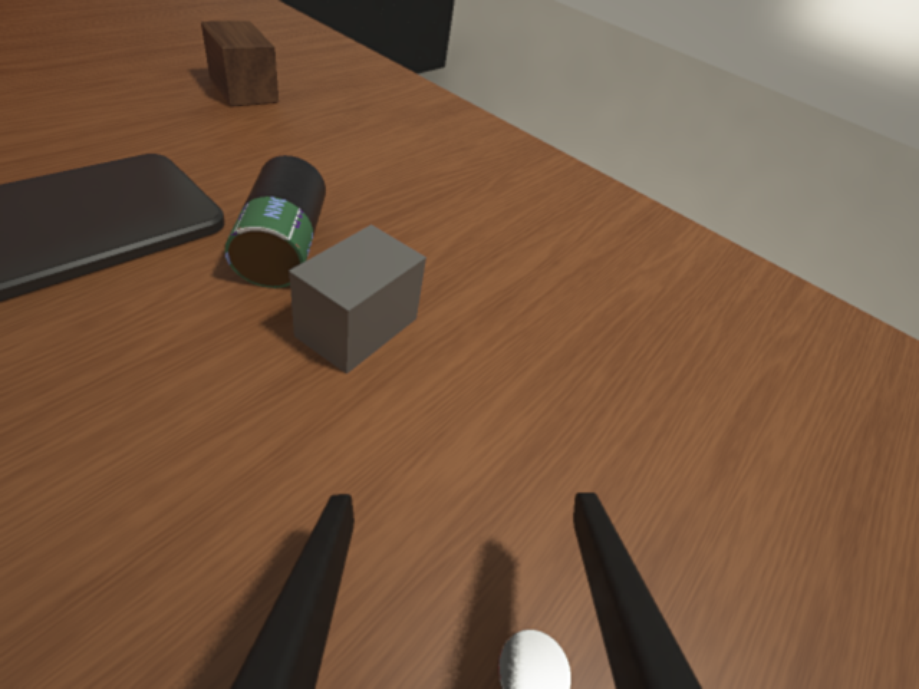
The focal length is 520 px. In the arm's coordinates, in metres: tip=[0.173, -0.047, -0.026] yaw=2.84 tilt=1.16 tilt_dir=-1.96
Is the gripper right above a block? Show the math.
Block: at (356, 296)
Where the gripper would land if lowered straight down: (445, 553)
Gap right in the image ≈ -0.039 m
Gap up in the image ≈ 0.079 m
Image right, in the arm's axes = (cos(yaw), sin(yaw)) = (cos(2.84), sin(2.84)) = (-0.955, 0.297)
Image up, in the arm's axes = (-sin(yaw), cos(yaw)) = (-0.297, -0.955)
Move = gap right × image right + gap up × image up = -0.039 × (-0.955, 0.297) + 0.079 × (-0.297, -0.955) = (0.014, -0.087) m
Target = tip + move = (0.173, -0.047) + (0.014, -0.087) = (0.187, -0.134) m
Distance to move = √(0.014² + (-0.087)²) = 0.088 m
Lined up (within 0.02 m)? 0.088 ≥ 0.02, so no
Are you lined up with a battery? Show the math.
Battery: at (276, 221)
Where the gripper would land if lowered straight down: (445, 553)
Gap right in the image ≈ -0.078 m
Gap up in the image ≈ 0.121 m
Image right, in the arm's axes = (cos(yaw), sin(yaw)) = (cos(2.84), sin(2.84)) = (-0.955, 0.297)
Image up, in the arm's axes = (-sin(yaw), cos(yaw)) = (-0.297, -0.955)
Move = gap right × image right + gap up × image up = -0.078 × (-0.955, 0.297) + 0.121 × (-0.297, -0.955) = (0.039, -0.139) m
Target = tip + move = (0.173, -0.047) + (0.039, -0.139) = (0.212, -0.186) m
Distance to move = √(0.039² + (-0.139)²) = 0.144 m
Lined up (within 0.02 m)? 0.144 ≥ 0.02, so no
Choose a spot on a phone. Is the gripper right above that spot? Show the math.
Phone: at (96, 220)
Where the gripper would land if lowered straight down: (445, 553)
Gap right in the image ≈ -0.161 m
Gap up in the image ≈ 0.137 m
Image right, in the arm's axes = (cos(yaw), sin(yaw)) = (cos(2.84), sin(2.84)) = (-0.955, 0.297)
Image up, in the arm's axes = (-sin(yaw), cos(yaw)) = (-0.297, -0.955)
Move = gap right × image right + gap up × image up = -0.161 × (-0.955, 0.297) + 0.137 × (-0.297, -0.955) = (0.113, -0.179) m
Target = tip + move = (0.173, -0.047) + (0.113, -0.179) = (0.286, -0.226) m
Distance to move = √(0.113² + (-0.179)²) = 0.212 m
Lined up (within 0.02 m)? 0.212 ≥ 0.02, so no
